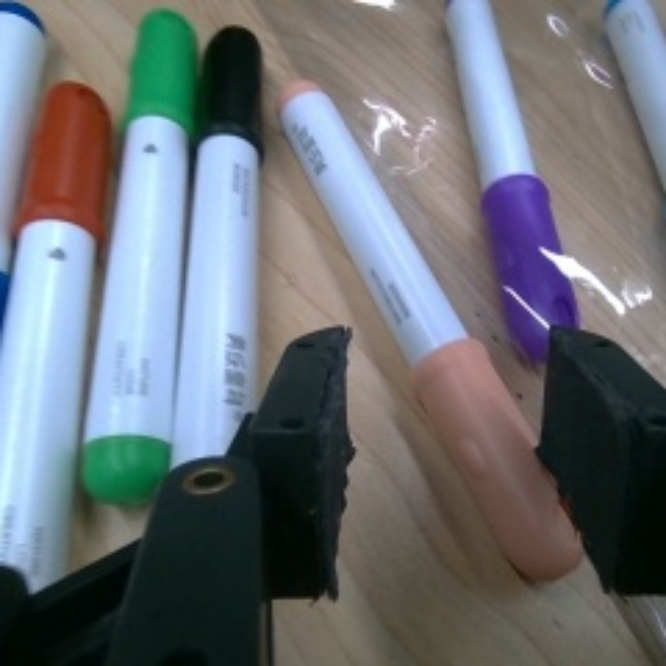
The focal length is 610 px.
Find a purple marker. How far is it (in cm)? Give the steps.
Position in the image: (517, 212)
Edge pixels: (481, 184), (535, 170)
Span in the image = √((535 − 481)² + (184 − 170)²) = 56 px
Physical span ≈ 1.4 cm
Distance = focal length × physical span / span in the image = 610 × 1.4 / 56 = 15.2 cm
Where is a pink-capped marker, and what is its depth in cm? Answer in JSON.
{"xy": [459, 389], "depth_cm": 12.0}
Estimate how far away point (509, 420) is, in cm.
11.8
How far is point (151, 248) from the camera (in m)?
0.12
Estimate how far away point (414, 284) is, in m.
0.13
